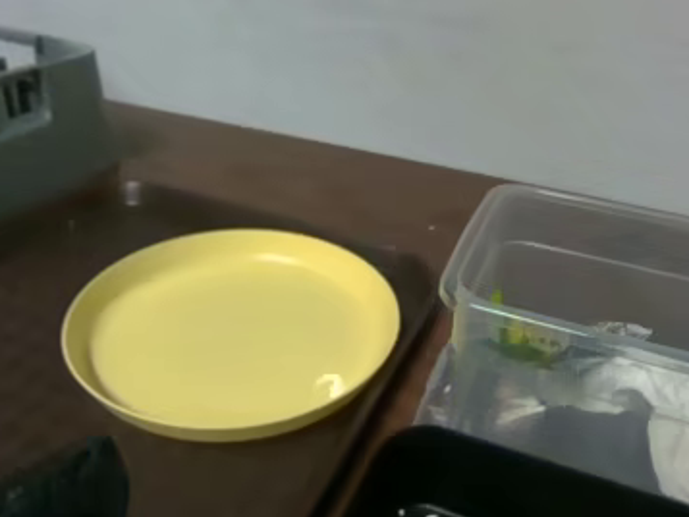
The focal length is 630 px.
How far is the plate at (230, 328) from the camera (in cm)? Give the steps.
Actual size ≈ 18.4 cm
Opposite edges: (62, 335), (396, 335)
Size in pixels = 396 - 62 = 334 px
Distance = focal length × actual size / size in pixels = 630 × 18.4 / 334 = 34.7 cm
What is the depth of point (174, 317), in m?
0.38
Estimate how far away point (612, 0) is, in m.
0.52
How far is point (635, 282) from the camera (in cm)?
35.4
